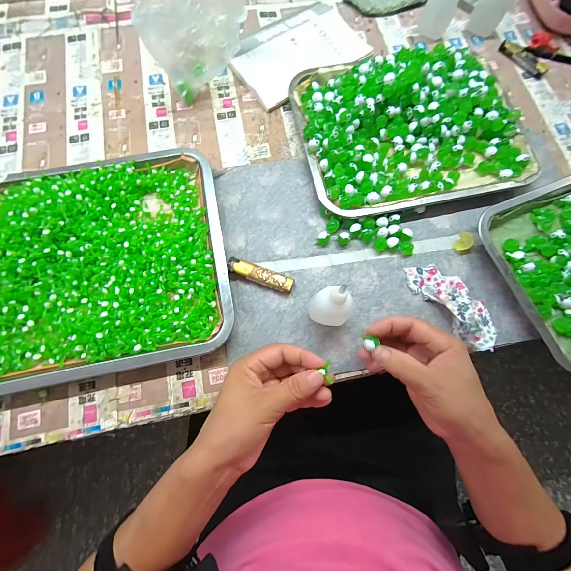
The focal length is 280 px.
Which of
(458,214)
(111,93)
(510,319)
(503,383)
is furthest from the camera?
(503,383)

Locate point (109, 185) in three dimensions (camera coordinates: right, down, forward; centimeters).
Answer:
(-21.3, -12.0, 34.3)

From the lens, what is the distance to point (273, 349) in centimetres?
26.7

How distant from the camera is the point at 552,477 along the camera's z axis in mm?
873

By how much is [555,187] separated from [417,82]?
8.53 inches

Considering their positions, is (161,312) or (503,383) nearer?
(161,312)

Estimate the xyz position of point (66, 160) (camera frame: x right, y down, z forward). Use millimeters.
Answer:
(-292, -166, 378)

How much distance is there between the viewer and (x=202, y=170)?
35.7 cm

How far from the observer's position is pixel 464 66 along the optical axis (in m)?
0.39

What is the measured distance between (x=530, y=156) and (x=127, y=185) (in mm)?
518

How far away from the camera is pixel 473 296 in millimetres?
342

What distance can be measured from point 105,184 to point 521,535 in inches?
21.77

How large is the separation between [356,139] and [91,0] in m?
0.49

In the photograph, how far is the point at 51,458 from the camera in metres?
0.84

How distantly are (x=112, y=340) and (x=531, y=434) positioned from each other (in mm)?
1179

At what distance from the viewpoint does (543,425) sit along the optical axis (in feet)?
2.91

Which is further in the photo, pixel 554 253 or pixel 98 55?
pixel 98 55

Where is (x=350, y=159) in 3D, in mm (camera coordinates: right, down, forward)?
(83, -163, 365)

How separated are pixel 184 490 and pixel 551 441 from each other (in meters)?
1.17

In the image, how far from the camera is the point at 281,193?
0.37 metres

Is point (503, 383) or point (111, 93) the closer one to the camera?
point (111, 93)

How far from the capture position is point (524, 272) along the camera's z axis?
1.101 feet

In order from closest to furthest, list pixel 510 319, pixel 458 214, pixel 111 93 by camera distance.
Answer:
pixel 510 319
pixel 458 214
pixel 111 93
